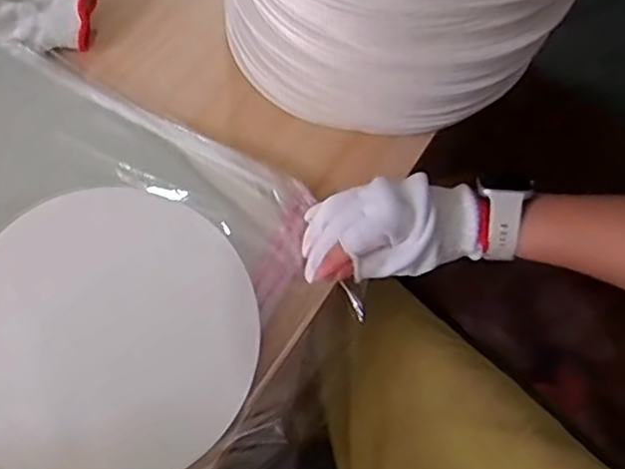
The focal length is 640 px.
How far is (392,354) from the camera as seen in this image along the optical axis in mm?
580

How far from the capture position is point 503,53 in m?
0.526

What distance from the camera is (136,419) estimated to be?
468 mm

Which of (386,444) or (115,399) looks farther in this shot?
(386,444)

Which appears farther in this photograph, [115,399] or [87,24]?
[87,24]

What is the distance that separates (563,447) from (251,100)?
0.389 m

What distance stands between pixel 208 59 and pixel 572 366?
884mm

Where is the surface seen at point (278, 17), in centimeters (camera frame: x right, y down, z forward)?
(-2.8, -17.1, 50.4)

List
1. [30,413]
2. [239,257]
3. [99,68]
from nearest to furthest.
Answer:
1. [30,413]
2. [239,257]
3. [99,68]

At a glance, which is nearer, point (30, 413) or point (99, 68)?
point (30, 413)

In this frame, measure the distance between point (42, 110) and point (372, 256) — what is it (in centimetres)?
32.1

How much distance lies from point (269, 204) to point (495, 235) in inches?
6.88

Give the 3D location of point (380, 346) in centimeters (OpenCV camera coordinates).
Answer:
(5.7, 9.9, 58.4)

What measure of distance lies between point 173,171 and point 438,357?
0.917ft

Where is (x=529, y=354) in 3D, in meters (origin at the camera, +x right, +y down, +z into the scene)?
(0.373, 0.212, 1.214)

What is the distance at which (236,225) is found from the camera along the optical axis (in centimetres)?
53.4

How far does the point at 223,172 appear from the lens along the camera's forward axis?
0.542m

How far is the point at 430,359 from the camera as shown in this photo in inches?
22.63

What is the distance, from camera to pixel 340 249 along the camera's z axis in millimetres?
479

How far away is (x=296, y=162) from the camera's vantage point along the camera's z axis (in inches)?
22.56

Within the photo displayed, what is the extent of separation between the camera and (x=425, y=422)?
554mm

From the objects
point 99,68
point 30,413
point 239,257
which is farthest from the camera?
point 99,68

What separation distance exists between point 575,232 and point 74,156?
40.1cm
